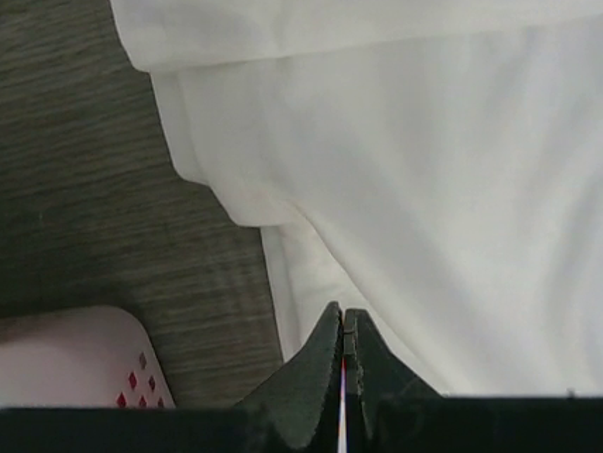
the spot at pixel (486, 27) depth from viewpoint	16.6 cm.
depth at the spot at pixel (75, 369)	17.3 cm.
the spot at pixel (269, 151) distance from lens	19.1 cm.
the spot at pixel (269, 151) ↔ the spot at pixel (285, 150) distance	0.5 cm.
closer one (the spot at pixel (285, 150), the spot at pixel (30, 384))	The spot at pixel (30, 384).
distance the spot at pixel (30, 384) to the spot at pixel (438, 195)	13.5 cm.
